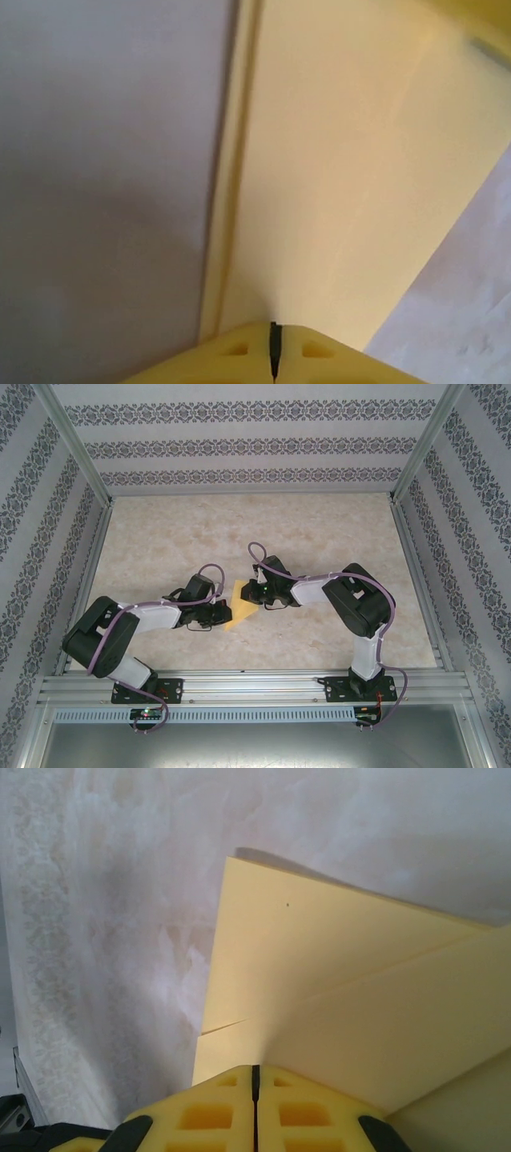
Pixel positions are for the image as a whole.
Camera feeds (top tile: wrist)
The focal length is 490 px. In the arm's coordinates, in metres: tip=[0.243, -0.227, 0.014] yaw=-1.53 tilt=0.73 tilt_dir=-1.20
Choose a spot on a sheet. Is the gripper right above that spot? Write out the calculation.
Sheet: at (354, 182)
Spot straight below the gripper: (265, 344)
Offset right in the image ~ 0.021 m
Offset up in the image ~ 0.030 m
Image right, in the arm's axes = (cos(yaw), sin(yaw)) = (cos(-1.53), sin(-1.53)) = (0.041, -0.999)
Image up, in the arm's axes = (-sin(yaw), cos(yaw)) = (0.999, 0.041)
Move = offset right * image right + offset up * image up = 0.021 * (0.041, -0.999) + 0.030 * (0.999, 0.041) = (0.031, -0.020) m
Goal = tip + move = (0.243, -0.227) + (0.031, -0.020) = (0.274, -0.247) m
Distance to move = sqrt(0.031**2 + (-0.020)**2) = 0.037 m
Lined up (within 0.02 m)? 0.037 >= 0.02, so no
